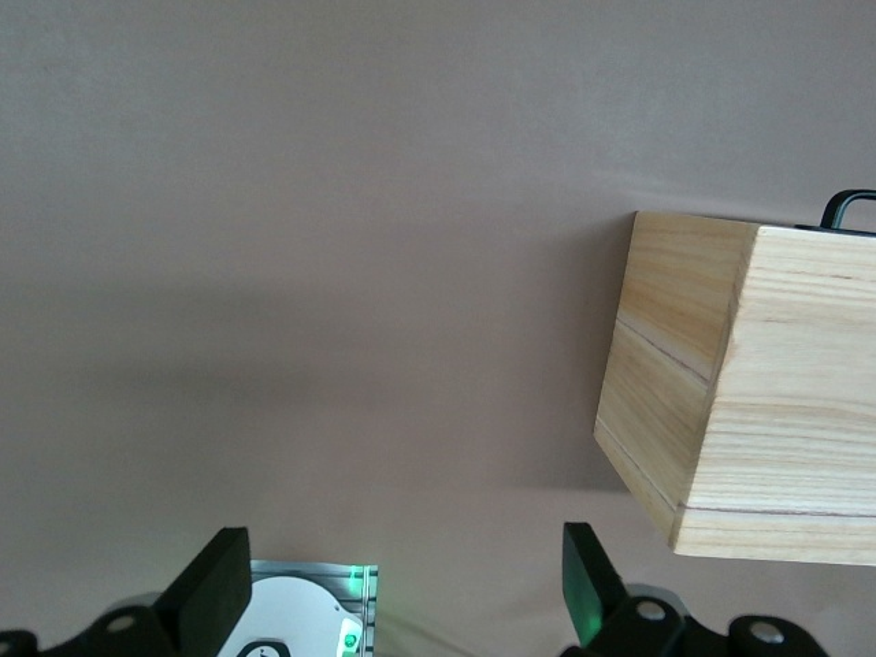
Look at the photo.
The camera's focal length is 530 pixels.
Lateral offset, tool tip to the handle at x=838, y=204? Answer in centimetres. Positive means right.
+30.2
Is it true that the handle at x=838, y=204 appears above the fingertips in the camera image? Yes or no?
Yes.
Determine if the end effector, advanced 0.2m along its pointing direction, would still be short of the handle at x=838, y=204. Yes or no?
Yes.
